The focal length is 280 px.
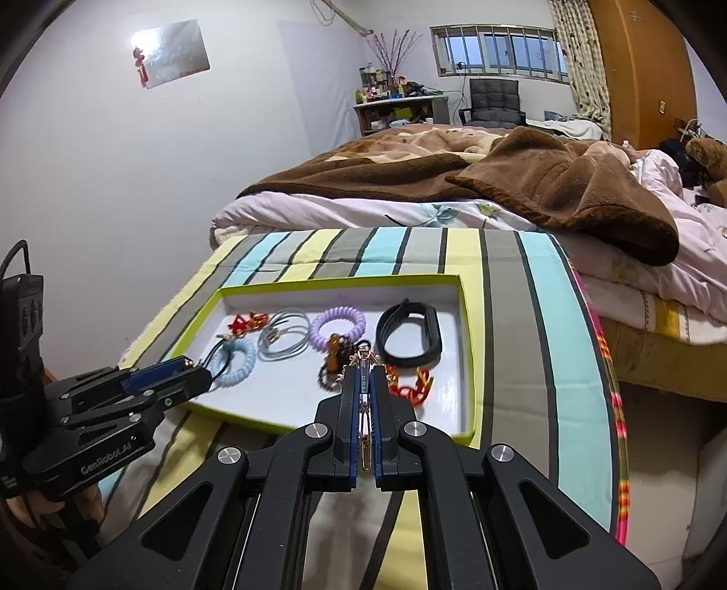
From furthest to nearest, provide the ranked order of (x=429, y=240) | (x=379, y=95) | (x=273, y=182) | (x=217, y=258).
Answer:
(x=379, y=95) > (x=273, y=182) > (x=217, y=258) > (x=429, y=240)

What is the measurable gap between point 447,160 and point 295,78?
1.551 metres

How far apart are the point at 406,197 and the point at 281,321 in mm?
472

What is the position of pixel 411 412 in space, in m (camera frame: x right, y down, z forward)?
(0.018, 0.038, 0.091)

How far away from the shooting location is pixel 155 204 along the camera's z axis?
98.4cm

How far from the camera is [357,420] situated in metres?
0.084

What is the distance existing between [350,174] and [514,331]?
63.9cm

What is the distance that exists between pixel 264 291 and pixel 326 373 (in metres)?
0.132

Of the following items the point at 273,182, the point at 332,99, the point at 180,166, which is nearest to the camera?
the point at 273,182

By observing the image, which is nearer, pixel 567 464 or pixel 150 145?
pixel 567 464

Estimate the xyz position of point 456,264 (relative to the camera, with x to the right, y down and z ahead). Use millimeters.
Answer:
(110, -47, 309)

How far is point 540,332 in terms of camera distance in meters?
0.212

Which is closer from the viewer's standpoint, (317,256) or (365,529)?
(365,529)

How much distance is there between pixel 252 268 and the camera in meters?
0.397

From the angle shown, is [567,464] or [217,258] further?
[217,258]

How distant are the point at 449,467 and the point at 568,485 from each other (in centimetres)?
14.3

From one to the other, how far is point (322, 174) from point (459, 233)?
0.501 m

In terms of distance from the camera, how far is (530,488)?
0.051 m

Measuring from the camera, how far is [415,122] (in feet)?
6.694

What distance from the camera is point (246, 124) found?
1.267 m

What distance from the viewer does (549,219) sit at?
1.290 ft

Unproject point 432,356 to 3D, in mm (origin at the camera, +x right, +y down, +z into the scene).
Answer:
(55, 40, 210)

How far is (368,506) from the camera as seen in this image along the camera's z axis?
0.474 feet
